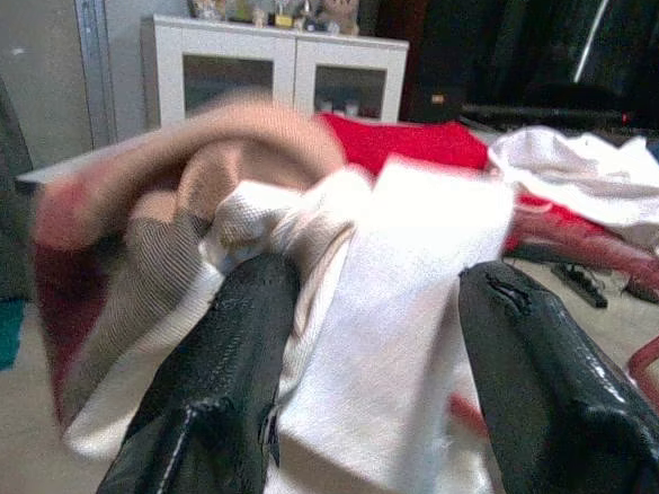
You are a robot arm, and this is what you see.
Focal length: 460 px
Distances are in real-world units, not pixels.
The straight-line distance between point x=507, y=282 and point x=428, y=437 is 4 cm.
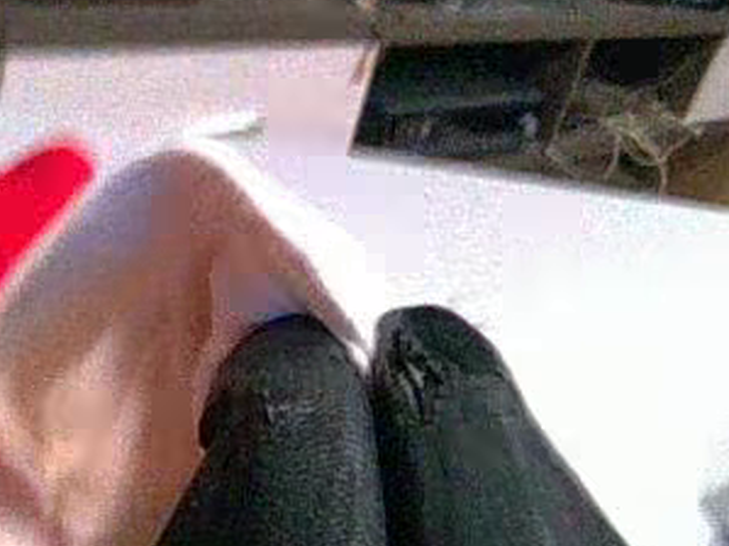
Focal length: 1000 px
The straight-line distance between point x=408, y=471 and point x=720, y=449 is 42 cm.
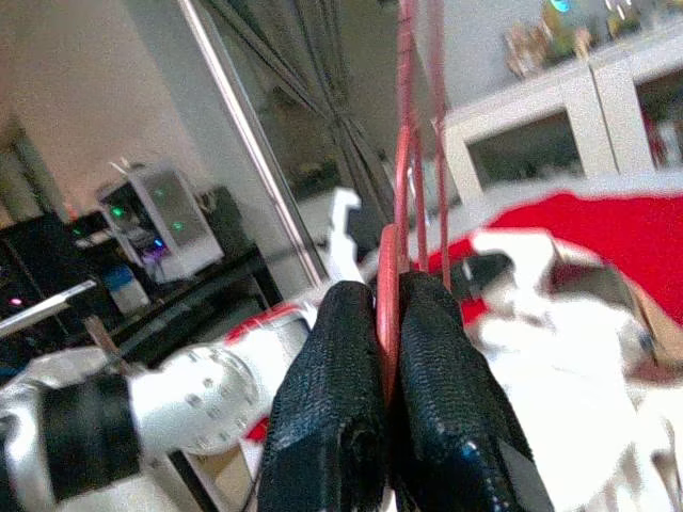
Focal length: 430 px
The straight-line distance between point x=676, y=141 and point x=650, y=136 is 7 cm.
